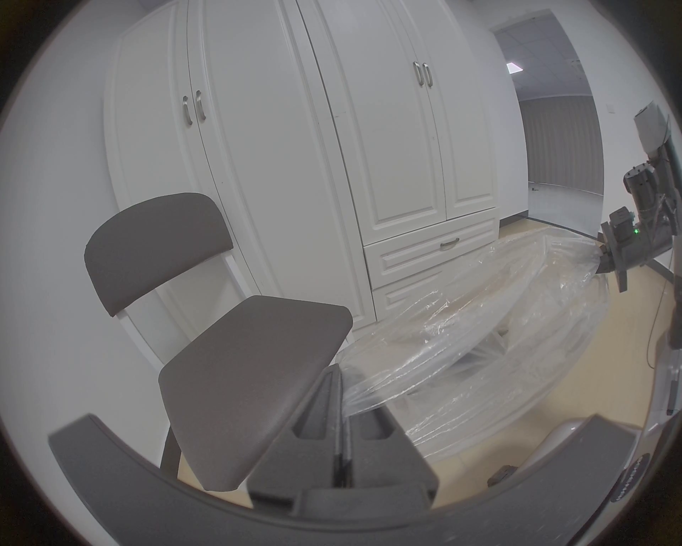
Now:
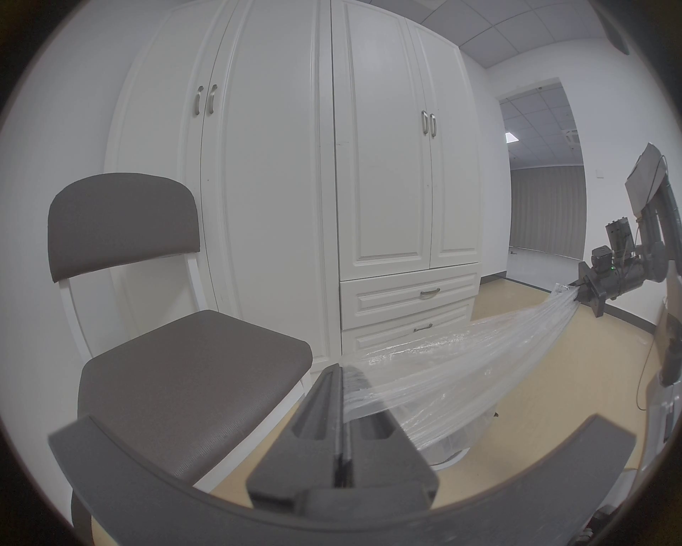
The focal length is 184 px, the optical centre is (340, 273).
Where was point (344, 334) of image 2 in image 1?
[374, 293]
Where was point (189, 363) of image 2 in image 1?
[254, 343]
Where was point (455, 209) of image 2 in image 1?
[464, 157]
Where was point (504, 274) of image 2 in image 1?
[526, 213]
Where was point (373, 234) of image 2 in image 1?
[387, 196]
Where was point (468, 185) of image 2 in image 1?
[475, 130]
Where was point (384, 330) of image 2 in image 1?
[410, 284]
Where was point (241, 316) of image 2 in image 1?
[281, 294]
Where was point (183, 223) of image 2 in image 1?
[212, 227]
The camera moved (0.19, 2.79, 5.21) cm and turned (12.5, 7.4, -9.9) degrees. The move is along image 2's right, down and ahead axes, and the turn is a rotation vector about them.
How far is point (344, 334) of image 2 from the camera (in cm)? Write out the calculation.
In image 1: (374, 293)
Lens distortion: small
With the camera's turn undone = (374, 293) rotated by (-12.5, -7.4, 9.9) degrees = (343, 338)
Parallax in y = 338 - 334 = 4 px, too small to triangulate
Depth ~ 66.2 cm
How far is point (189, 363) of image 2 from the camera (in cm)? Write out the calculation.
In image 1: (254, 343)
Lens distortion: too large to triangulate
Depth ~ 22.3 cm
